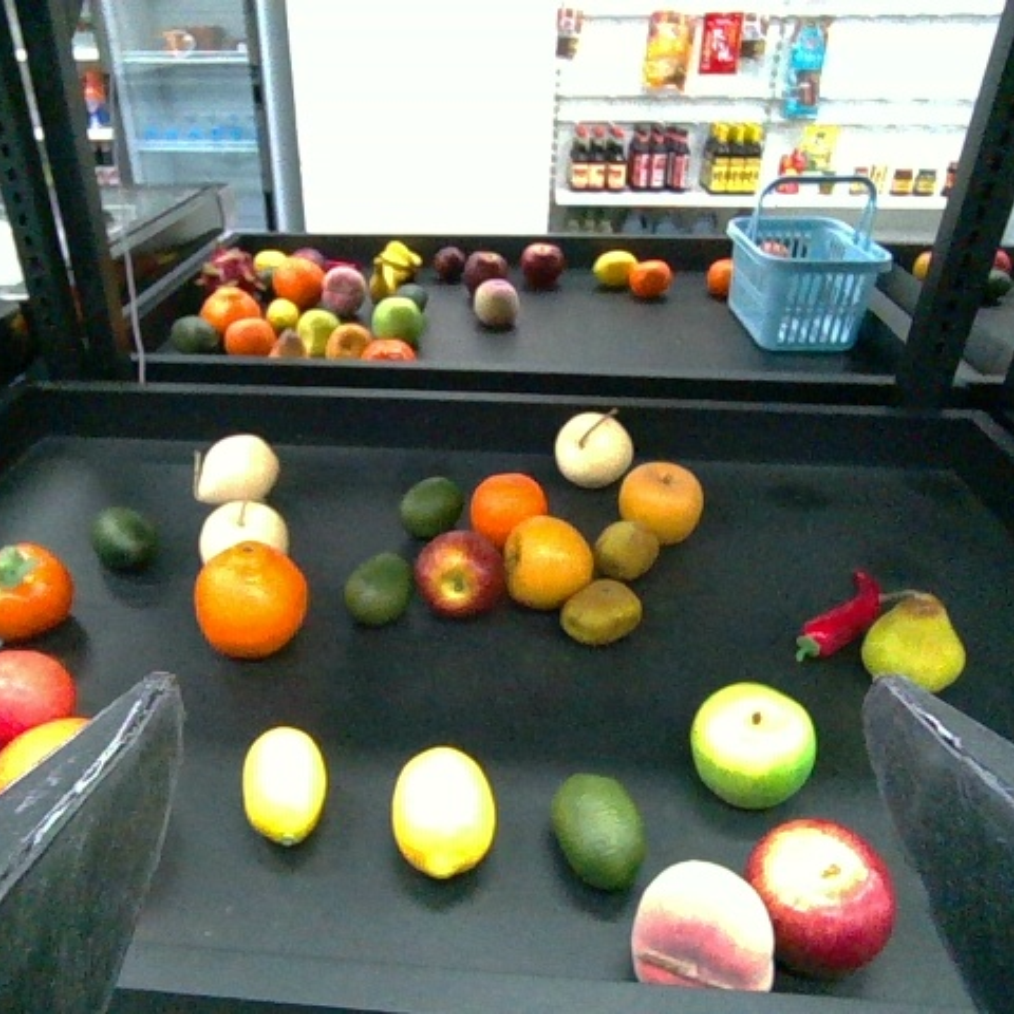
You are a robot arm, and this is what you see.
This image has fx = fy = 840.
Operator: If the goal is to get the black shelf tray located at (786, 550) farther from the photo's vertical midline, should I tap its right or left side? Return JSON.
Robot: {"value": "left"}
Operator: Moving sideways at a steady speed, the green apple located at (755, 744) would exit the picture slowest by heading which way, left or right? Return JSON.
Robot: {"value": "left"}
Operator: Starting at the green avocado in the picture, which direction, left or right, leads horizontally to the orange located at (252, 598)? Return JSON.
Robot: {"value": "left"}
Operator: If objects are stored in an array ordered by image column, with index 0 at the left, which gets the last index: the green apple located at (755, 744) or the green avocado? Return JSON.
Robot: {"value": "the green apple"}
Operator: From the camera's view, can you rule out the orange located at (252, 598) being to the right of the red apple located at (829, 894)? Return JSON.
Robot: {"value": "yes"}
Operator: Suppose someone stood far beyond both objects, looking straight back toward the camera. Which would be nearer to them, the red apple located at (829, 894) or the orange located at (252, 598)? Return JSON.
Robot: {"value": "the orange"}
